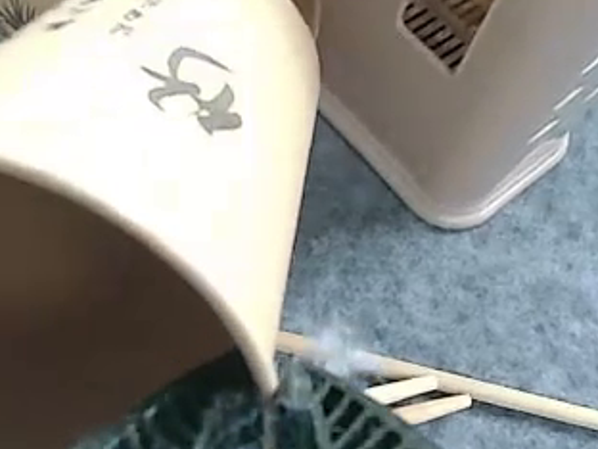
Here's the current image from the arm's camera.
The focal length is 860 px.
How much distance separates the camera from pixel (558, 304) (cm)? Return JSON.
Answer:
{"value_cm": 27.1}
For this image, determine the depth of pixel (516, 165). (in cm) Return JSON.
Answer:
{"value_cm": 26.2}
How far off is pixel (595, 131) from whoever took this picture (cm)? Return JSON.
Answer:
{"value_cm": 30.8}
